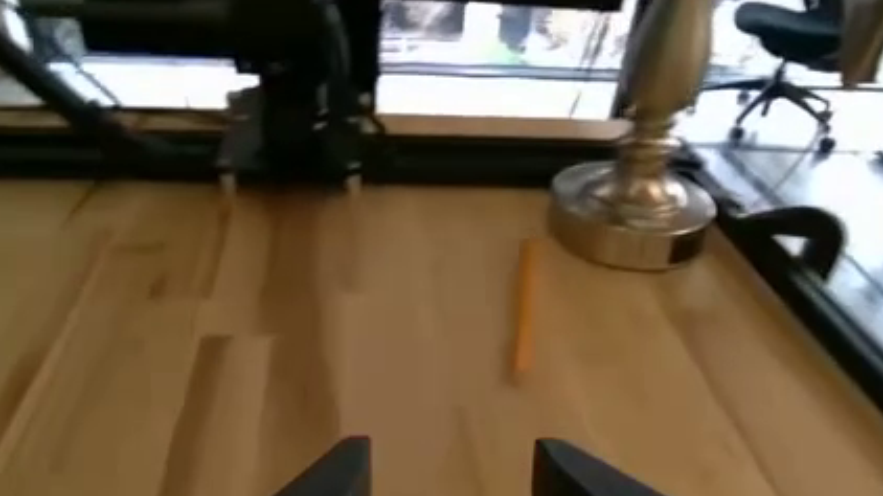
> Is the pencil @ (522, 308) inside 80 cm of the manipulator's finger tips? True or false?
True.
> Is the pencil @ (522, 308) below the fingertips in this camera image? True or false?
False.
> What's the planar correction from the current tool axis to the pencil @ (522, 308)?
Right 7.1 cm; down 8.0 cm.
